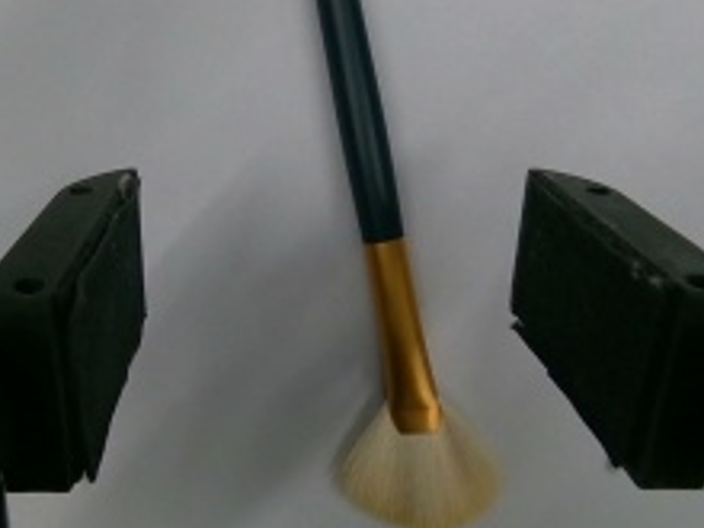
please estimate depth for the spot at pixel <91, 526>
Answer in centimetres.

The spot at pixel <91, 526> appears at a camera distance of 13.1 cm.

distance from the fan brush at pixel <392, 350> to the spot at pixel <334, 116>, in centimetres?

The vector from the fan brush at pixel <392, 350> to the spot at pixel <334, 116> has a length of 4.3 cm.

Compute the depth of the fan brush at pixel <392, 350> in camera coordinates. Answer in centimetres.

In this image, the depth of the fan brush at pixel <392, 350> is roughly 12.7 cm.

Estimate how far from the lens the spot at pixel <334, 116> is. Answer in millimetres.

In this image, the depth of the spot at pixel <334, 116> is roughly 124 mm.

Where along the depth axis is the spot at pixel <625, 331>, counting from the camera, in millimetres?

The distance between the lens and the spot at pixel <625, 331> is 82 mm.

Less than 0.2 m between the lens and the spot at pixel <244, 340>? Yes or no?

yes

